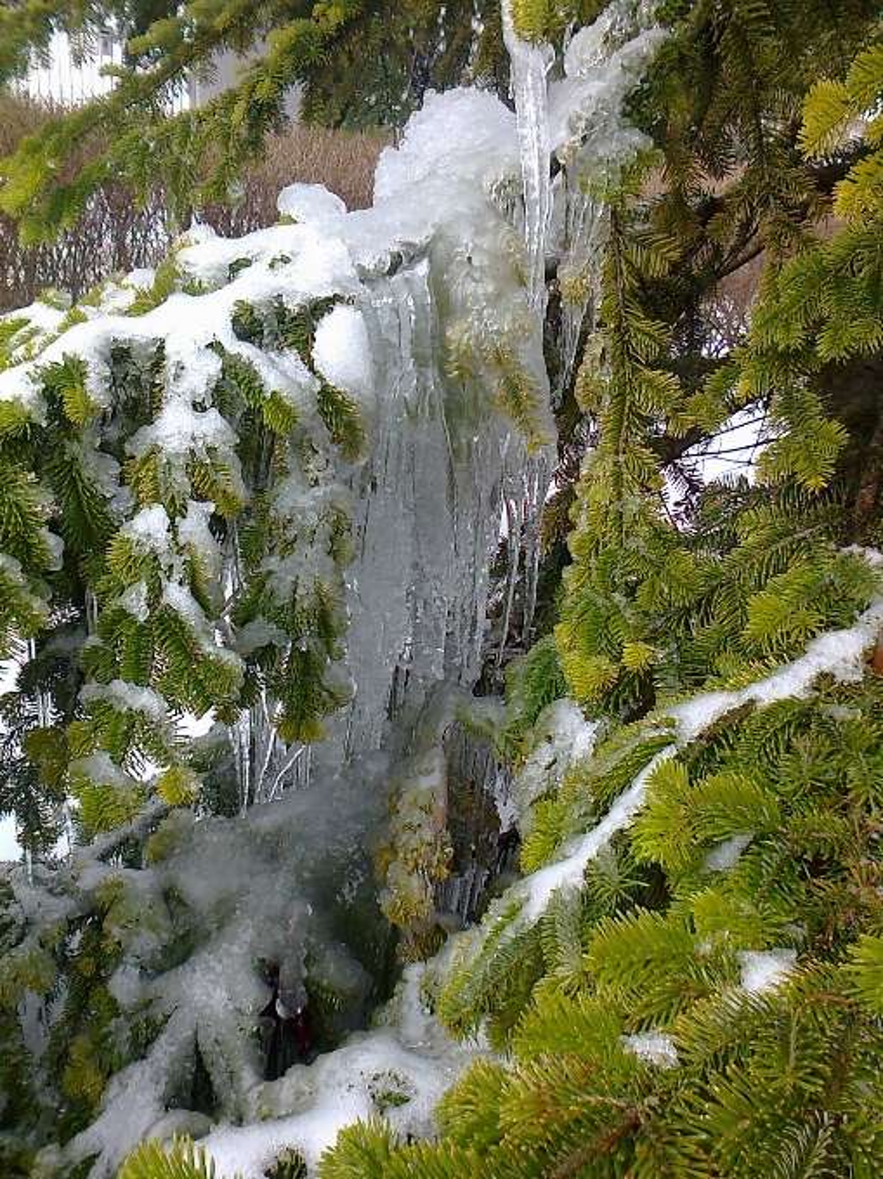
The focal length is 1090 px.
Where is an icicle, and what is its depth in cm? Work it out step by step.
Pixel: (578, 273)
Opposite edges: (559, 404), (578, 169)
Apparent size = √((578 - 559)² + (404 - 169)²) = 236 px
Real size ≈ 21.0 cm
Depth = focal length · real size / apparent size = 1090 · 21.0 / 236 = 97.0 cm
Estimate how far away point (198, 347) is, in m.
0.89
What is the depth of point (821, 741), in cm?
68.1
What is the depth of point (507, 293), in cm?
97.6
